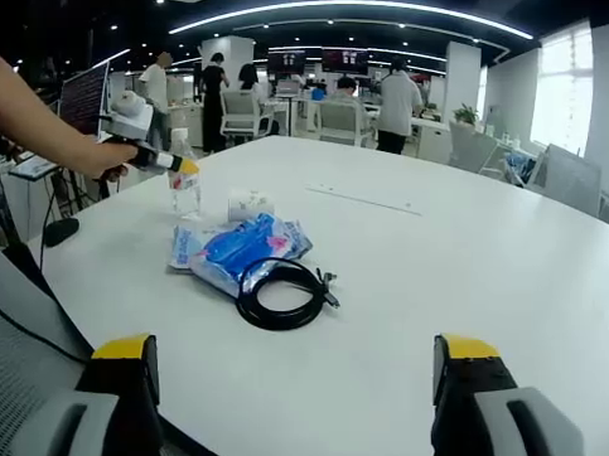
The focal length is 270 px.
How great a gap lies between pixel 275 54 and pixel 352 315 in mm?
4044

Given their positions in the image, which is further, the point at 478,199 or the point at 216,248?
the point at 478,199

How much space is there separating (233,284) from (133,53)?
6.78 meters

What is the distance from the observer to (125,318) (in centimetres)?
26.8

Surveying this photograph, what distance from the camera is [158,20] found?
350.8 centimetres

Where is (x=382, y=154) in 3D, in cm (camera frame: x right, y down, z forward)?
(33.7, -31.5, 107.9)

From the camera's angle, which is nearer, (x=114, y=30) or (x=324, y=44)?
(x=114, y=30)

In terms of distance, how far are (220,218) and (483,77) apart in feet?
21.04

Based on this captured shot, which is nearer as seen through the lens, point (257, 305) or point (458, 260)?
point (257, 305)

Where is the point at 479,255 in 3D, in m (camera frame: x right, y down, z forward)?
(0.341, 0.053, 0.436)

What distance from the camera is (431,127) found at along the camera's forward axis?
2.72 meters

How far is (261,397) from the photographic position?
0.21 metres

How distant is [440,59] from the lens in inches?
181.33

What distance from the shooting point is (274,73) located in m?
3.47

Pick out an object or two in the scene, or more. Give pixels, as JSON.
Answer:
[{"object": "black cable", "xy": [285, 292]}]

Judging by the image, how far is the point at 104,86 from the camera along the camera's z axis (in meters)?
0.52

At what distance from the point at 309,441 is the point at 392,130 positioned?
2.87 meters

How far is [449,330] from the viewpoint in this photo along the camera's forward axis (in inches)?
11.23
